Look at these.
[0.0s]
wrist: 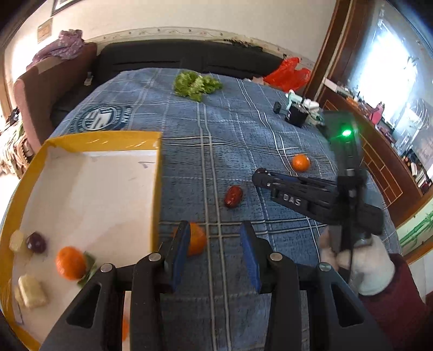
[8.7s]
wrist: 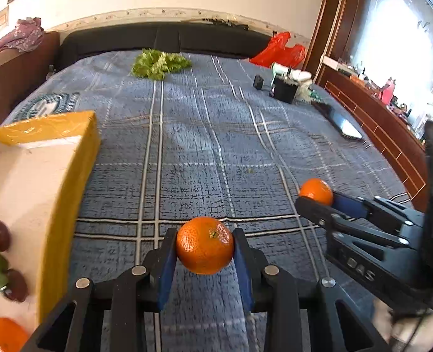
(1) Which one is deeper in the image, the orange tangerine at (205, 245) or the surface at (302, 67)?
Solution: The surface at (302, 67)
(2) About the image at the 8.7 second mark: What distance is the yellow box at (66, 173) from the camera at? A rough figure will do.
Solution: 4 inches
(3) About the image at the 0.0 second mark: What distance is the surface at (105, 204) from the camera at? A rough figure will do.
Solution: 7 inches
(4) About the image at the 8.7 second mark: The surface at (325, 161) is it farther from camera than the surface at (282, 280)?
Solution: Yes
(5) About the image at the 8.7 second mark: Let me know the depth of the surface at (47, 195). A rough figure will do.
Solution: 5 inches
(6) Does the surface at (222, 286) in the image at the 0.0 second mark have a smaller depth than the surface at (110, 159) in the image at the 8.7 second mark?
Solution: Yes
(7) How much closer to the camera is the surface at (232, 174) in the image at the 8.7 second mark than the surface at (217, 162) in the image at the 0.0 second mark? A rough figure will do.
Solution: 2 inches
